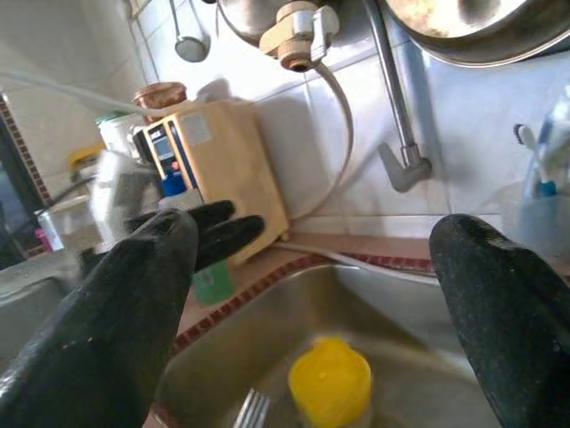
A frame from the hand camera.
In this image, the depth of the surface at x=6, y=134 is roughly 87.3 cm.
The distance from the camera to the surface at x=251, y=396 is 25.8 cm.
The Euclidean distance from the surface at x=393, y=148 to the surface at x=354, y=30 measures 17.2 cm.
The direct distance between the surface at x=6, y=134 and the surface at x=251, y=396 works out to 95.4 cm.
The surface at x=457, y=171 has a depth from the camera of 47.3 cm.
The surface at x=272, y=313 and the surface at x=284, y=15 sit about 42.1 cm from each other.
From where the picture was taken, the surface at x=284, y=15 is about 32.3 cm away.
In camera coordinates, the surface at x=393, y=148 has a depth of 52.4 cm.
